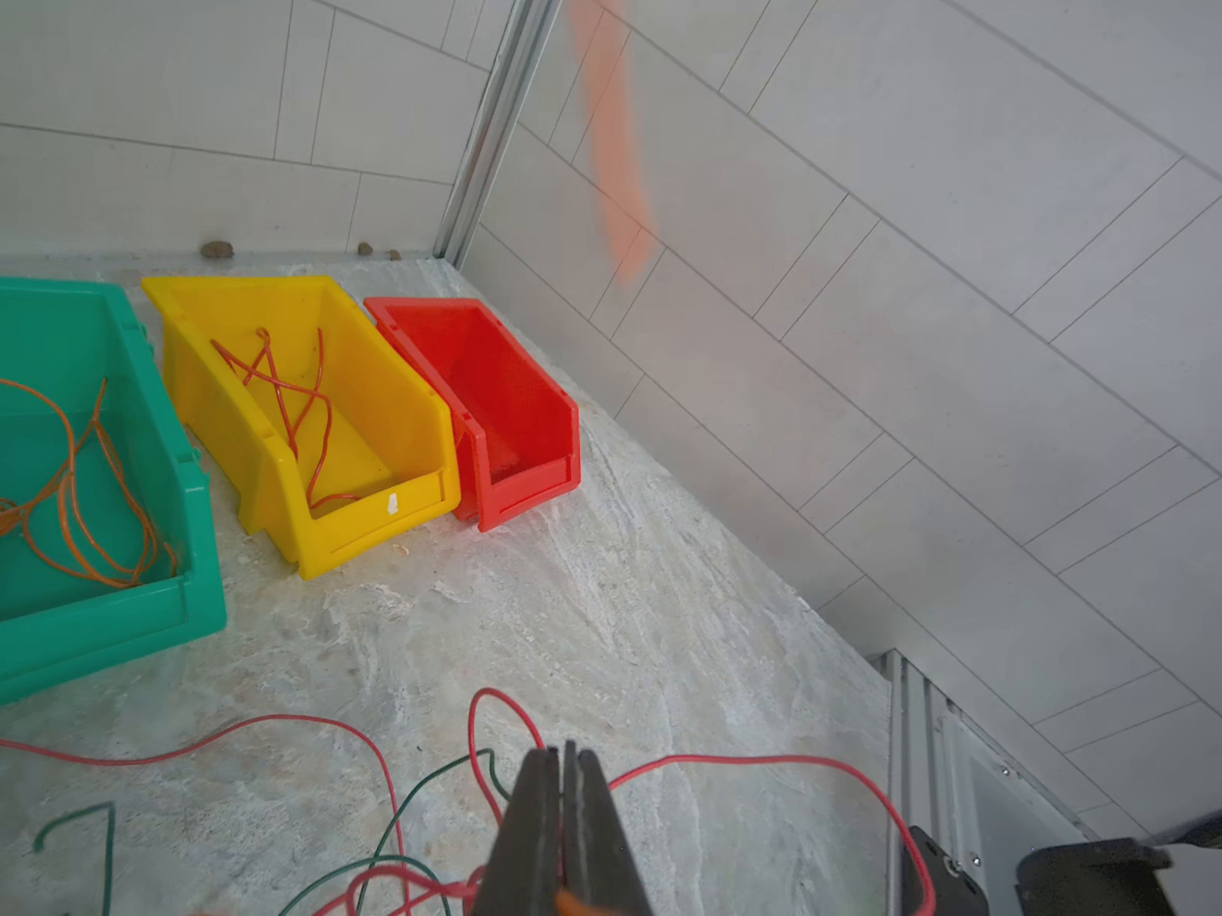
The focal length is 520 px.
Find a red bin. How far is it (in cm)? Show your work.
Pixel: (528, 485)
Endpoints: (447, 299), (535, 505)
Apparent size = √((535 − 447)² + (505 − 299)²) = 224 px
Real size ≈ 18.0 cm
Distance from the camera = focal length × real size ÷ apparent size = 520 × 18.0 ÷ 224 = 41.8 cm
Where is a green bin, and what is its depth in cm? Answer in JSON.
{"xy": [45, 647], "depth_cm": 19.7}
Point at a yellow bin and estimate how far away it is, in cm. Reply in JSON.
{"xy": [360, 526], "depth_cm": 30.1}
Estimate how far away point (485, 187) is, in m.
0.639
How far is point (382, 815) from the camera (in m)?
0.249
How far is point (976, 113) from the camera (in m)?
0.412
